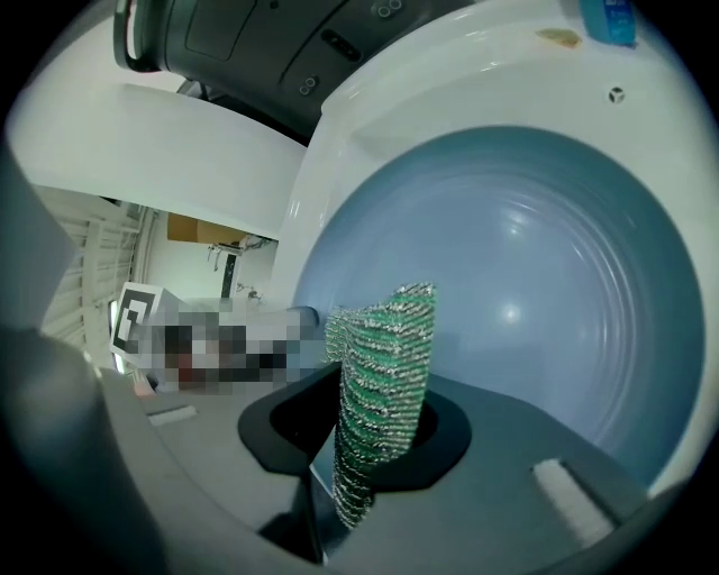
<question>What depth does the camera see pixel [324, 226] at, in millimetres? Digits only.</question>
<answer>175</answer>
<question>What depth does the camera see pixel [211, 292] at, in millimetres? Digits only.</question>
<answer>1246</answer>
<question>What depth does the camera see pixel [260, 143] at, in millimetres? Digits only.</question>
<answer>301</answer>
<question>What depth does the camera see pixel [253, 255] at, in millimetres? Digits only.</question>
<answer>589</answer>
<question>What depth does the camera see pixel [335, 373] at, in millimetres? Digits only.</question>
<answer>84</answer>
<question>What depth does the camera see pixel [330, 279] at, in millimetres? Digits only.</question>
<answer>159</answer>
